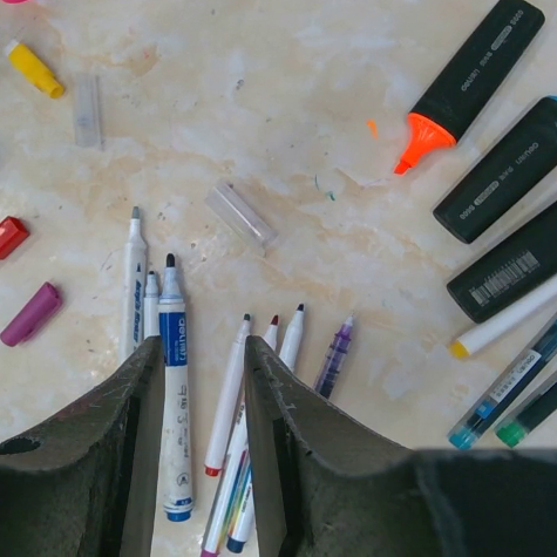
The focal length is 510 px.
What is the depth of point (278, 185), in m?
0.270
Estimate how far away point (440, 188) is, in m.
0.256
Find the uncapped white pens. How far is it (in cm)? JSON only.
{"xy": [176, 369], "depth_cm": 26.3}
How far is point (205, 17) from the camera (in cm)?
28.0
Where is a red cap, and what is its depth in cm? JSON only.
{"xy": [0, 240], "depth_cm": 28.5}
